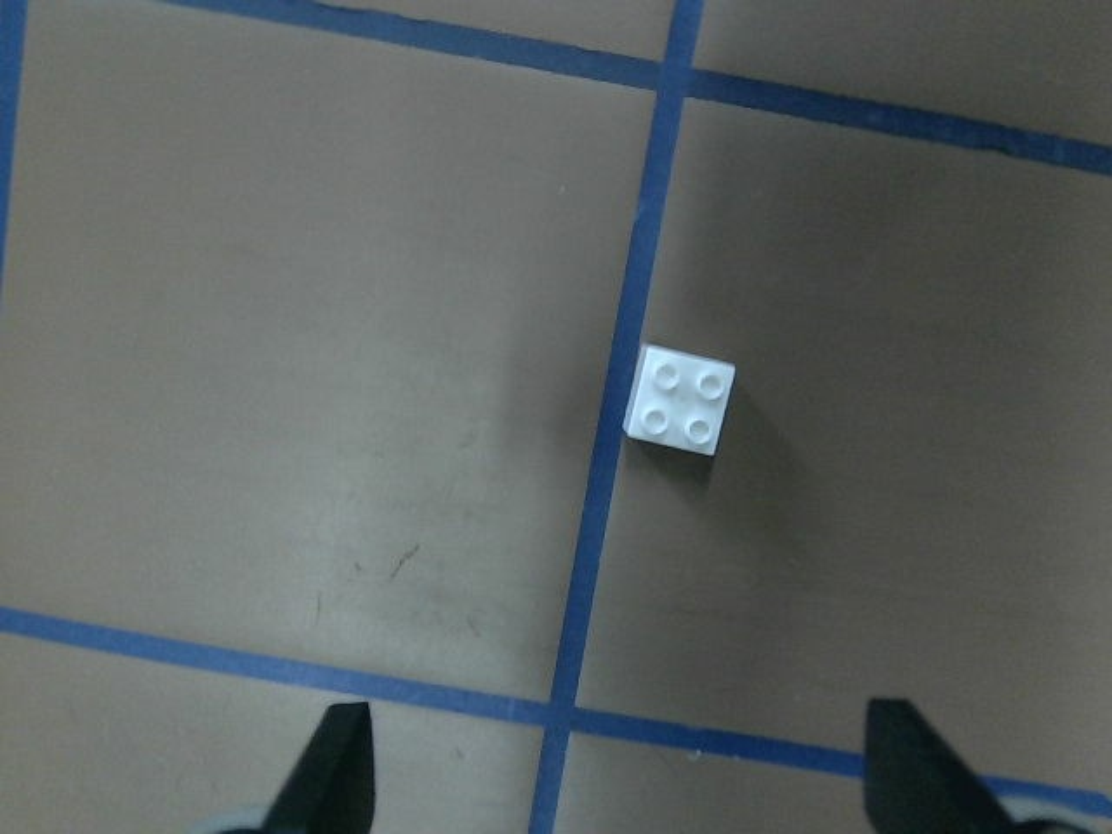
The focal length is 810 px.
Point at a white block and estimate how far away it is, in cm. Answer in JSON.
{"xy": [681, 390], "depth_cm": 27.0}
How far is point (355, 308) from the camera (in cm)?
28.6
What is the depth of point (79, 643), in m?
0.300
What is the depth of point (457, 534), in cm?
29.4
